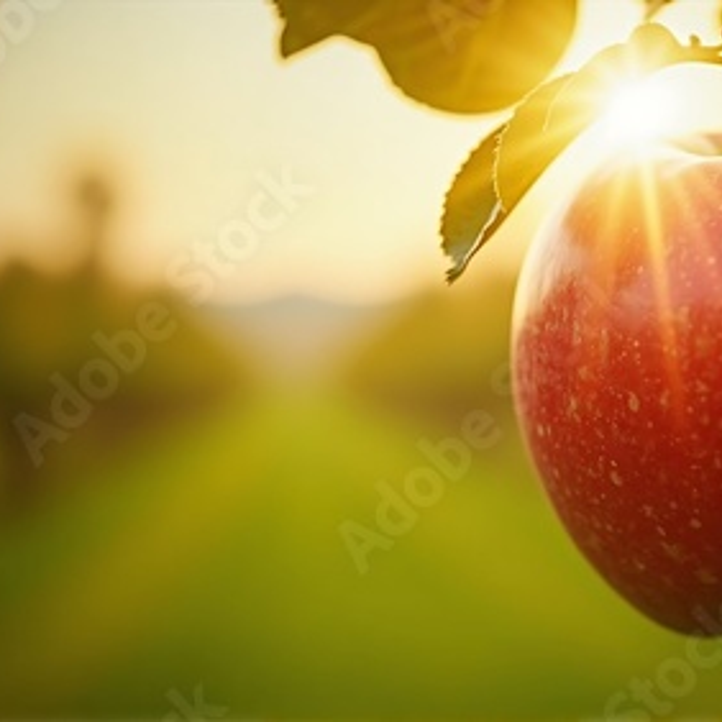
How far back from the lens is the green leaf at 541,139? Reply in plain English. Seen from the camera, the green leaf at 541,139 lies at a depth of 32.9 cm.
